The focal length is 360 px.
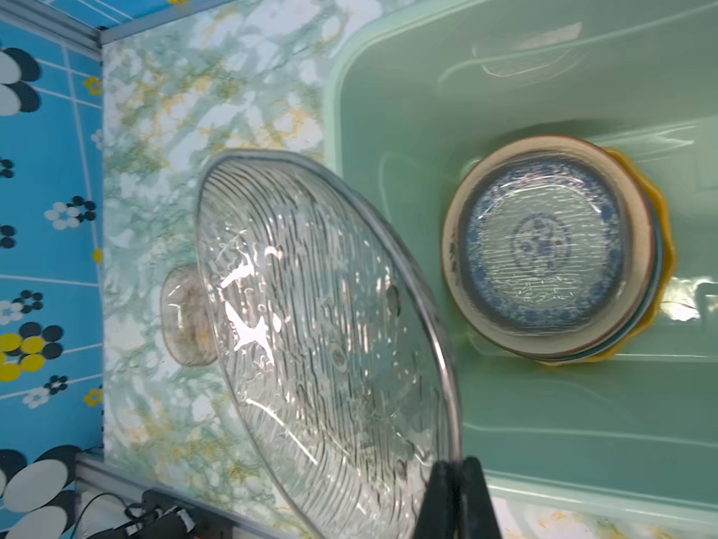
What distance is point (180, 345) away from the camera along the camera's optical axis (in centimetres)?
65.7

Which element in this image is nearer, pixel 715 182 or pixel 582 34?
pixel 582 34

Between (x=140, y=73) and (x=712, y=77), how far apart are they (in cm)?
80.2

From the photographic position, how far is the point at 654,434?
17.4cm

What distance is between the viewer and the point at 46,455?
803 mm

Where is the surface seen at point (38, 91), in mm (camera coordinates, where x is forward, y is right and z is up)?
(784, -529, 285)

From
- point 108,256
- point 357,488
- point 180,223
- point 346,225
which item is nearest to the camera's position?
point 346,225

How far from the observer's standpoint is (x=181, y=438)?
66.1 centimetres

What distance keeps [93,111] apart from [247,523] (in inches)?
30.01

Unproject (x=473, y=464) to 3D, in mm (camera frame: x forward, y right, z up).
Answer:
(81, 27, -44)

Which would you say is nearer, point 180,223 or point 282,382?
point 282,382

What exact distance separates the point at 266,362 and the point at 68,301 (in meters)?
0.81

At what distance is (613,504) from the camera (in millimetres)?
142

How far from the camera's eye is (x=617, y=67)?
0.21 meters

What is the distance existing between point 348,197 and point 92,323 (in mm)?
895

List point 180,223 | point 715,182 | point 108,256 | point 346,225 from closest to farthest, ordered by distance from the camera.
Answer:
point 346,225
point 715,182
point 180,223
point 108,256

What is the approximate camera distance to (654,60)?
19.5 cm

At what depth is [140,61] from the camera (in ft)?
2.33

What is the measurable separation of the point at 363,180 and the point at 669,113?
26.3 centimetres

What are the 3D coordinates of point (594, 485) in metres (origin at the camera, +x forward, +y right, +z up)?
(0.150, 0.112, -0.098)

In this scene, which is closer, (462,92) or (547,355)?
(462,92)

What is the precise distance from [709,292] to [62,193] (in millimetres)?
1003

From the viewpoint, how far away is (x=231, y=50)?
58.7 centimetres
